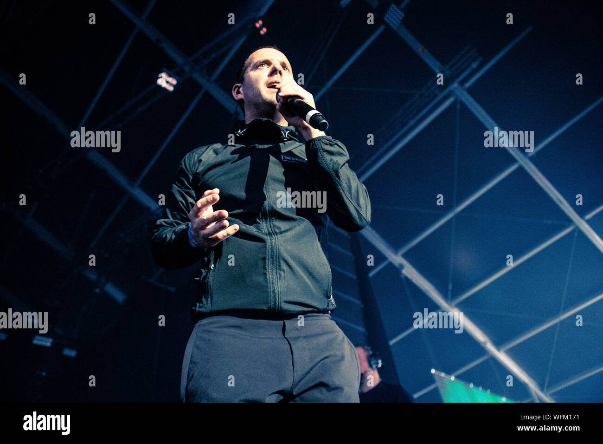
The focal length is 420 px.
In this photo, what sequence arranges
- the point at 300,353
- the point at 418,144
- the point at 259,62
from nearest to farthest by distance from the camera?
the point at 300,353, the point at 259,62, the point at 418,144

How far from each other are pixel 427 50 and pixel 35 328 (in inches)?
180

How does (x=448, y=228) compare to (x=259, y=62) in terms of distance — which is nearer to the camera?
(x=259, y=62)

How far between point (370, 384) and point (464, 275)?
6.99 ft

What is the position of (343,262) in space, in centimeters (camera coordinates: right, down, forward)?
(49, 47, 486)

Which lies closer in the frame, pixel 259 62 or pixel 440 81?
pixel 259 62

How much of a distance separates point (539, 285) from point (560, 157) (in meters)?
1.49

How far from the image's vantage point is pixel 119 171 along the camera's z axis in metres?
4.24

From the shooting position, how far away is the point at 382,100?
4250 mm

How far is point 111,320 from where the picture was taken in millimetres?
4559

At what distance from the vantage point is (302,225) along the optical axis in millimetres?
1455

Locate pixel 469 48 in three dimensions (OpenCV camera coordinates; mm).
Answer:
(1627, -1681, 4031)

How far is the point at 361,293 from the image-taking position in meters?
4.28

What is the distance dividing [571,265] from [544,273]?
0.31 metres

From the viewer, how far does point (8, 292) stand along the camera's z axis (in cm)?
368

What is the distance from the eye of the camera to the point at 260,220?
4.69ft

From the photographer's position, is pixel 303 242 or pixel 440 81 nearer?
pixel 303 242

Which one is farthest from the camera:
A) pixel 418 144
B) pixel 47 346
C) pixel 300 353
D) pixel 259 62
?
pixel 418 144

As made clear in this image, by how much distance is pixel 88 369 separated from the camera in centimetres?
372

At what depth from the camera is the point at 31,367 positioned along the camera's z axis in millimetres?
3730

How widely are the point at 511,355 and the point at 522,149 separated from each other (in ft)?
8.32

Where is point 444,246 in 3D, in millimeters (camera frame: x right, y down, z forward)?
(1671, 291, 4883)

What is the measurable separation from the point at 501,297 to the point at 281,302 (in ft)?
14.7
